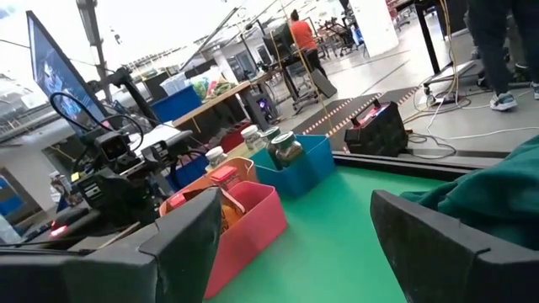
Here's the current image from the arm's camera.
Across and up/down, how far is the pink bin seen at (253, 232) from where the TCP is pointing? 3.8 centimetres to the left and 19.3 centimetres down
If the end effector travels 10 centimetres straight along where it's pointed, does it stop short of the pink bin seen at (253, 232)? yes
